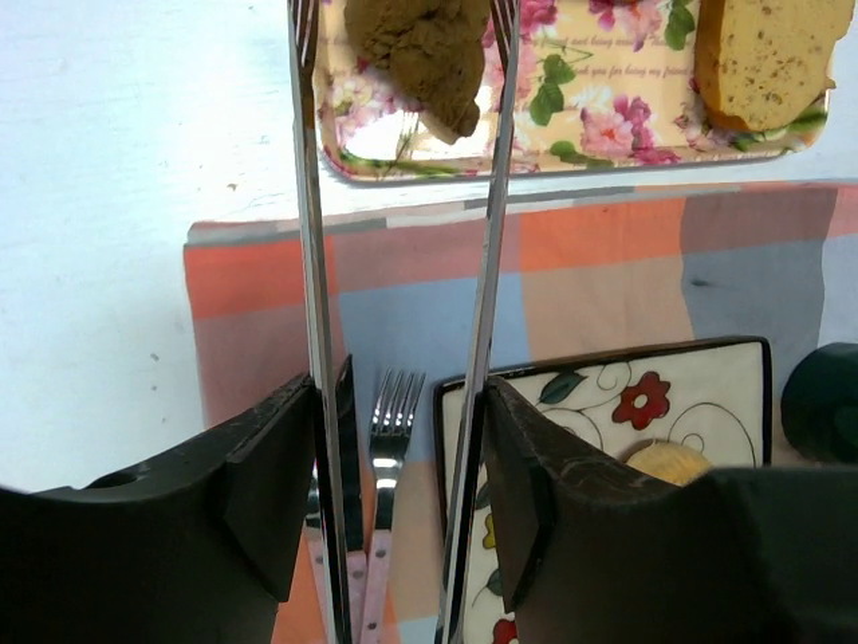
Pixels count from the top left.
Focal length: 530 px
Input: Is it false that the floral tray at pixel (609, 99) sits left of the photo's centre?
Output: yes
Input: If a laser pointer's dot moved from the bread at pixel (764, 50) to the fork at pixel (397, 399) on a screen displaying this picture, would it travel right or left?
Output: left
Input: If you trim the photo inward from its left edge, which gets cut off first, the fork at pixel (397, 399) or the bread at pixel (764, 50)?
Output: the fork
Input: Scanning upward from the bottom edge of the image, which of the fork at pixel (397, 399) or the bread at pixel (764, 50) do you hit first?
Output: the fork
